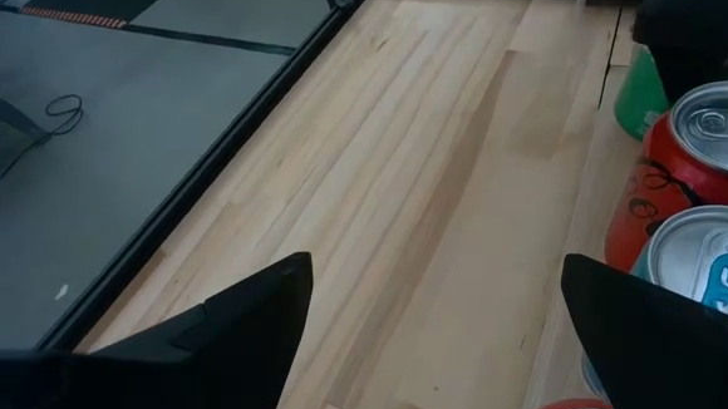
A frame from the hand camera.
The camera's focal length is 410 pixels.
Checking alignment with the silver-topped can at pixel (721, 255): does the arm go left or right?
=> right
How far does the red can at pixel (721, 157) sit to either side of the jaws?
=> 11.7 cm to the right
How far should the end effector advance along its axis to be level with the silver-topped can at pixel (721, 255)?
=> 2.0 cm
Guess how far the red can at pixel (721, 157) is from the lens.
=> 16.1 cm
